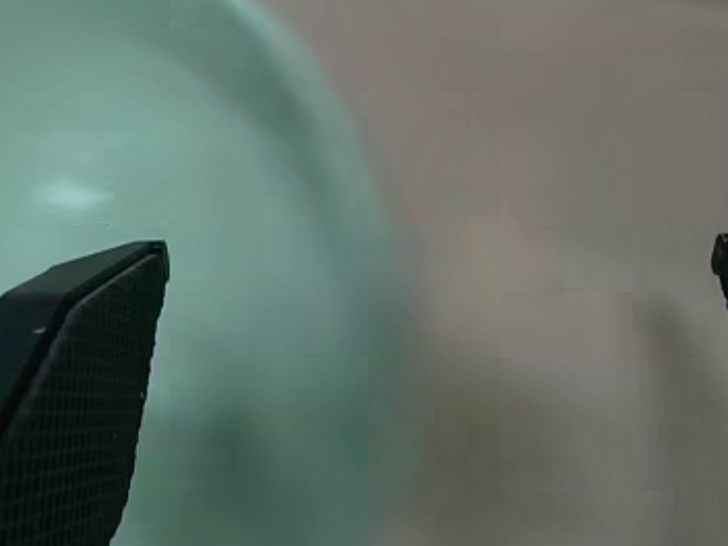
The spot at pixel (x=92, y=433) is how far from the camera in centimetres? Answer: Approx. 7.9 cm.
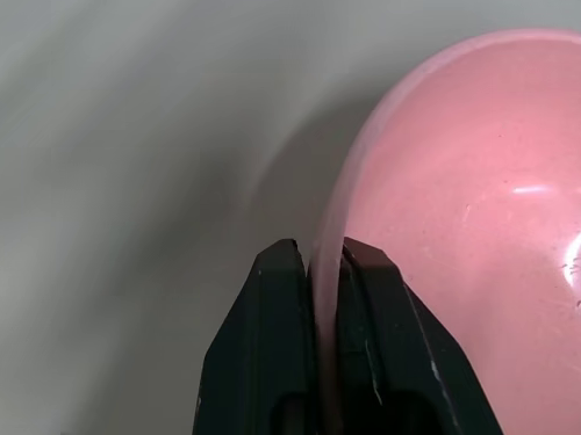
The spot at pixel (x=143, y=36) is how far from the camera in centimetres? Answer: Approx. 15.0 cm.
